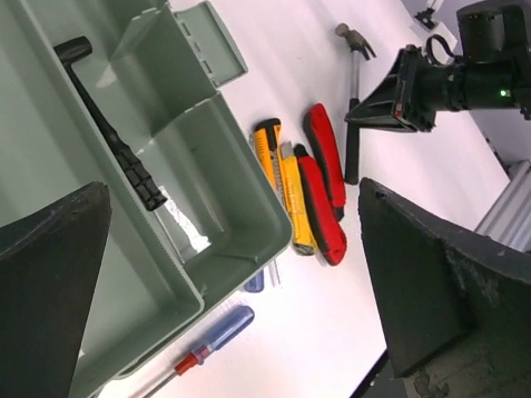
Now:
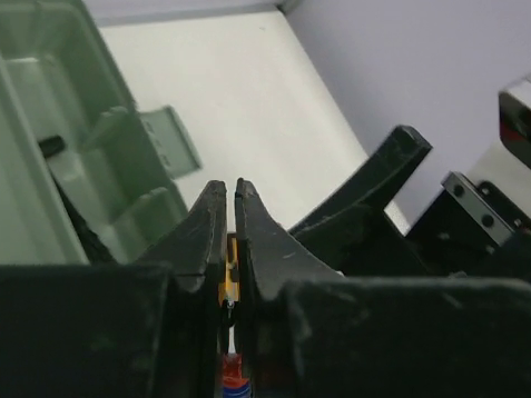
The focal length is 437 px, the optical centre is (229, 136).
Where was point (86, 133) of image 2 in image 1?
[115, 39]
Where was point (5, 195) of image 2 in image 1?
[35, 124]
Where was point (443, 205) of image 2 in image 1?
moved
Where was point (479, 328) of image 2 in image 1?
on the gripper
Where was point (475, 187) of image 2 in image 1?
moved
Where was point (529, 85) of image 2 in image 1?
moved
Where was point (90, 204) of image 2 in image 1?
[128, 117]
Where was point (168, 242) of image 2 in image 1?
on the gripper
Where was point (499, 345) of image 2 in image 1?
on the gripper
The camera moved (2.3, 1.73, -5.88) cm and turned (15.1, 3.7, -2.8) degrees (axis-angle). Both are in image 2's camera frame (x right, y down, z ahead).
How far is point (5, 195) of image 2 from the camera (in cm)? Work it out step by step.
In image 1: (35, 124)
Lens distortion: small
With the camera's turn undone = (35, 124) rotated by (-15.1, -3.7, 2.8) degrees = (-8, 232)
Shift in y = 232 - 195 = 37 px
Pixels from centre = 232 - 136 = 96 px
Depth = (focal length * move down - pixels from centre * move ahead) / shift = (437 * 1.73 - 96 * (-5.88)) / 37 = (756.01 - (-564.48)) / 37 = 1320.49 / 37 = 35.7 cm
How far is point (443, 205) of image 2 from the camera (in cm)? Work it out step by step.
In image 1: it moved, so can't triangulate
Estimated depth ≈ 22.8 cm
